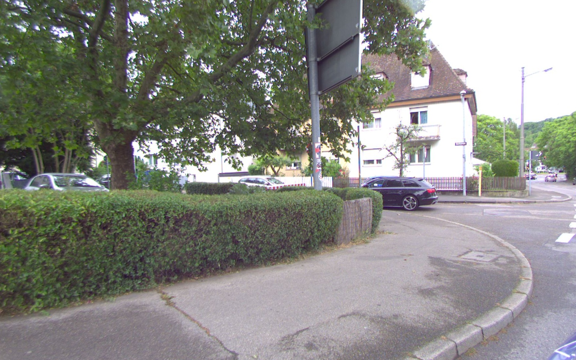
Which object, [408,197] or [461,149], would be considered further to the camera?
[461,149]

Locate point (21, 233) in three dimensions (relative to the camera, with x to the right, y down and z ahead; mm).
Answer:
(-2419, 469, 3138)

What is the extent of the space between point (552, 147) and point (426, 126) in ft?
211

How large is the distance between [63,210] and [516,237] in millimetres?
9614

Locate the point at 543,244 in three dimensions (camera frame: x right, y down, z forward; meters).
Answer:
(5.86, 1.41, 7.83)

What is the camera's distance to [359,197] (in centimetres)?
748

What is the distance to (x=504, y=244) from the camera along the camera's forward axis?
723 cm

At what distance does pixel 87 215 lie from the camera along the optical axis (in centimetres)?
354

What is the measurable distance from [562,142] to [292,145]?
3062 inches

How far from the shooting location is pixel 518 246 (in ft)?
23.1

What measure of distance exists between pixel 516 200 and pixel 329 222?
17256mm

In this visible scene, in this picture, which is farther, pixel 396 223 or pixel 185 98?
pixel 396 223

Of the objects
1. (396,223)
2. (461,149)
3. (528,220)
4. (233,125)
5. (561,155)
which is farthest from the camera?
(561,155)

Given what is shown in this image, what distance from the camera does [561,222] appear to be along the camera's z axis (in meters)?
11.0

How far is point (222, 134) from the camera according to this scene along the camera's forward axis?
27.8 feet

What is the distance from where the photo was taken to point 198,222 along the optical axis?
169 inches

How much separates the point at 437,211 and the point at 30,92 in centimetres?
1443

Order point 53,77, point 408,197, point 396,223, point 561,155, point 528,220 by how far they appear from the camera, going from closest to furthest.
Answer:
point 53,77, point 396,223, point 528,220, point 408,197, point 561,155

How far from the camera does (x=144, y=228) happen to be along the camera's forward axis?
4042mm

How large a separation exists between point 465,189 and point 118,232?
21.6 metres

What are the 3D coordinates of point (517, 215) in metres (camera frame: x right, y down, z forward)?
(8.47, 1.27, 12.63)

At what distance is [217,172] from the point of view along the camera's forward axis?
3614 centimetres

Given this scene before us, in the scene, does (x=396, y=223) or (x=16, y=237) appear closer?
(x=16, y=237)
